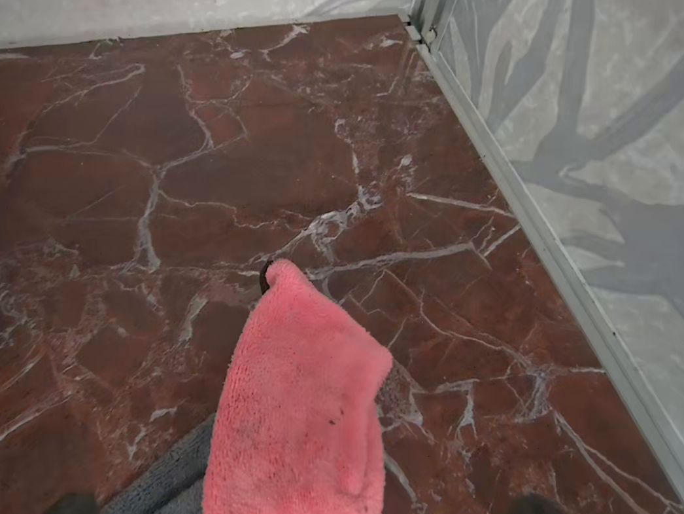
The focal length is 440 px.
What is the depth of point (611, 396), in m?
0.284
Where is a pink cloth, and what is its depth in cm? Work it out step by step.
Position in the image: (294, 478)
Edge pixels: (212, 439), (383, 469)
Span in the image = sqrt((383 - 212)^2 + (469 - 439)^2) = 174 px
Actual span ≈ 8.3 cm
Distance from the camera = focal length * actual span / span in the image = 440 * 8.3 / 174 = 21.0 cm
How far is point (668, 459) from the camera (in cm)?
27.7
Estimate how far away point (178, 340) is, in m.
0.273
